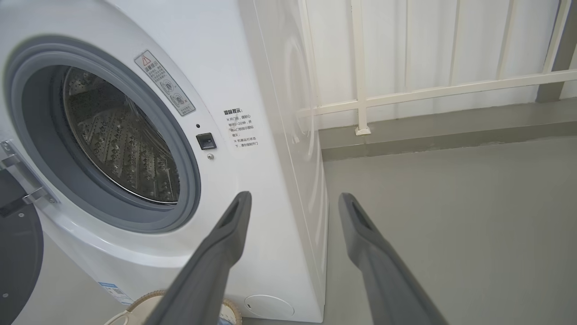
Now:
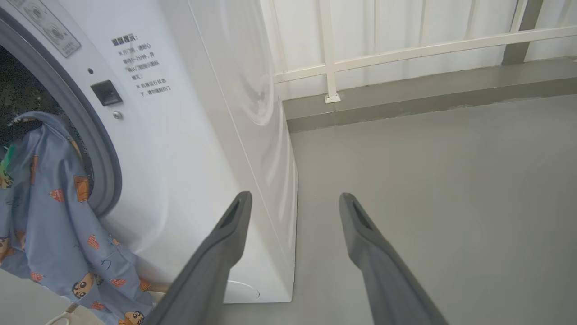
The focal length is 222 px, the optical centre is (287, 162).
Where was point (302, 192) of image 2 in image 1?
[332, 220]
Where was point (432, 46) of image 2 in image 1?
[463, 85]
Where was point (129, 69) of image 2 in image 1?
[231, 130]
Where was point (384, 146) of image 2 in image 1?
[413, 179]
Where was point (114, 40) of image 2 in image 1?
[225, 111]
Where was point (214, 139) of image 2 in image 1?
[281, 178]
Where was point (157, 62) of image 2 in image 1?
[252, 126]
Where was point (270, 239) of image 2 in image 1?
[310, 261]
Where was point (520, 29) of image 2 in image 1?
[553, 69]
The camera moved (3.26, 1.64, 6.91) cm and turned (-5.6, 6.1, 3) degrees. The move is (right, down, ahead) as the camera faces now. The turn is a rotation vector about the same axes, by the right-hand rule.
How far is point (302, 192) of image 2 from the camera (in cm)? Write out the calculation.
Match in image 1: (332, 220)
Lens distortion: small
Corrected for the turn = (332, 220) rotated by (5.6, -6.1, -3) degrees = (309, 195)
Shift in x = 309 - 302 = 7 px, too small to triangulate
Depth by eye ~ 70.4 cm
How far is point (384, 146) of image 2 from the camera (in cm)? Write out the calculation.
Match in image 1: (413, 179)
Lens distortion: small
Corrected for the turn = (413, 179) rotated by (5.6, -6.1, -3) degrees = (383, 151)
Shift in y = 151 - 146 = 5 px, too small to triangulate
Depth by eye ~ 80.8 cm
